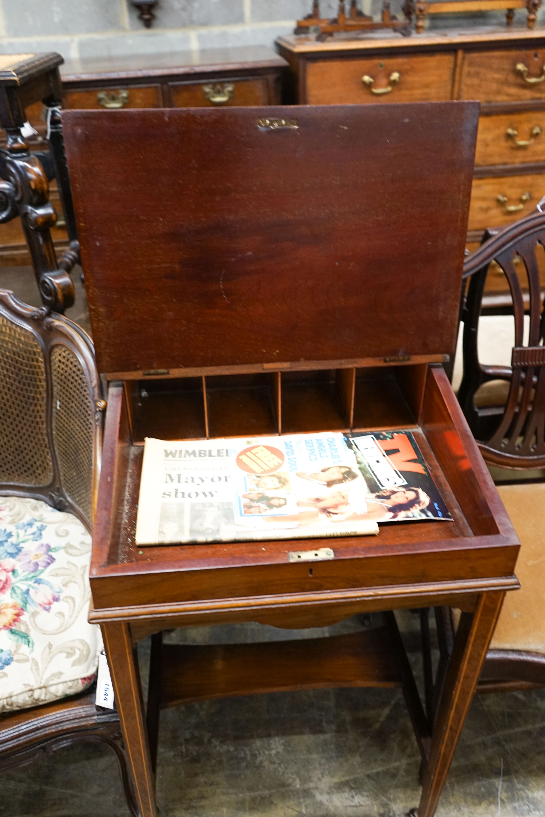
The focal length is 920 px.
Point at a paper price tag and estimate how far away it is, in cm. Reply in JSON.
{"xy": [104, 684], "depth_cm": 131.9}
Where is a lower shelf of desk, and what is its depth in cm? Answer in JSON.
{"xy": [277, 666], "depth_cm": 154.8}
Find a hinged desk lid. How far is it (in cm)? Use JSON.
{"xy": [272, 230], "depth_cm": 124.4}
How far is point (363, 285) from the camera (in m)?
1.290
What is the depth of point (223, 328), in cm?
129.0
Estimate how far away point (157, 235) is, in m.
1.230
